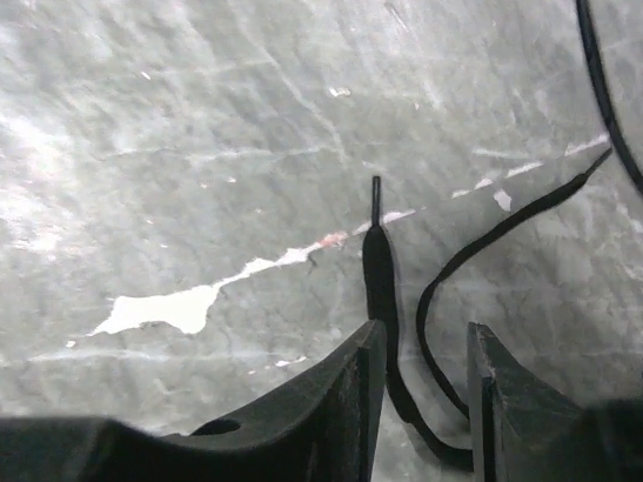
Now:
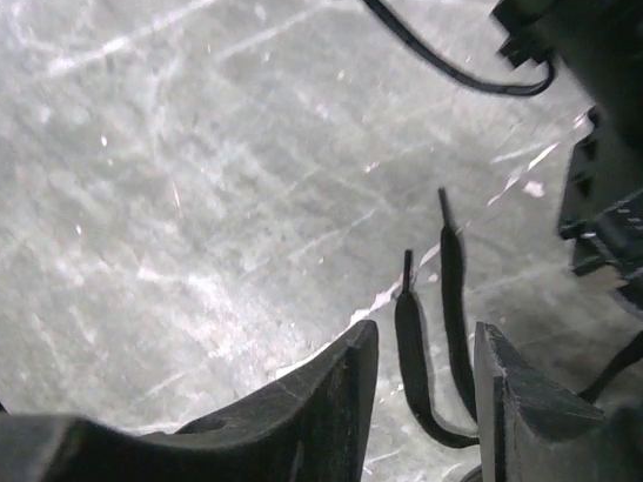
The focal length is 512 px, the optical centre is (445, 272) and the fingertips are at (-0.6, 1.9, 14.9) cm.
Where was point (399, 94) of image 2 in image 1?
[403, 24]
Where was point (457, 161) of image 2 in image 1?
[439, 133]
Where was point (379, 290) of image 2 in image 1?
[293, 245]
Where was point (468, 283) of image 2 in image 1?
[400, 274]
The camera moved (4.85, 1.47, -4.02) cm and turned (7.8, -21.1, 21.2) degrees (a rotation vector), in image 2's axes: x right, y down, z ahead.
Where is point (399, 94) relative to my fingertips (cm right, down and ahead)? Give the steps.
In image 1: (403, 24)
Lens distortion: small
Without the rotation = (403, 24) rotated by (-7.8, 21.1, -21.2) degrees = (516, 99)
Shift in x = 516 - 399 = 117 px
Pixels from centre = 516 - 445 = 71 px
Depth = (focal length * move right - pixels from centre * move ahead) / shift = (512 * 4.85 - 71 * (-4.02)) / 117 = (2483.2 - (-285.42)) / 117 = 2768.62 / 117 = 23.7 cm
Right of the camera = (x - centre x) * depth / focal length = (399 - 445) * 23.7 / 512 = -2.1 cm
Down from the camera = (y - centre y) * depth / focal length = (94 - 272) * 23.7 / 512 = -8.2 cm
From the fingertips = (right, down, depth) - fingertips = (-2.1, -8.2, 23.7) - (-0.6, 1.9, 14.9) = (-1.5, -10.1, 8.8) cm
Is that point where the fingertips would close? no
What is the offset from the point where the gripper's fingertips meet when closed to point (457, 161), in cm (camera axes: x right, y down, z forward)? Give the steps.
In image 1: (439, 133)
Lens distortion: small
Without the rotation = (439, 133) rotated by (-7.8, 21.1, -21.2) degrees = (589, 176)
Shift in x = 589 - 457 = 132 px
Pixels from centre = 589 - 445 = 144 px
Depth = (focal length * move right - pixels from centre * move ahead) / shift = (512 * 4.85 - 144 * (-4.02)) / 132 = (2483.2 - (-578.88)) / 132 = 3062.08 / 132 = 23.2 cm
Right of the camera = (x - centre x) * depth / focal length = (457 - 445) * 23.2 / 512 = 0.5 cm
Down from the camera = (y - centre y) * depth / focal length = (161 - 272) * 23.2 / 512 = -5.0 cm
From the fingertips = (right, down, depth) - fingertips = (0.5, -5.0, 23.2) - (-0.6, 1.9, 14.9) = (1.1, -6.9, 8.3) cm
Is that point where the fingertips would close? no
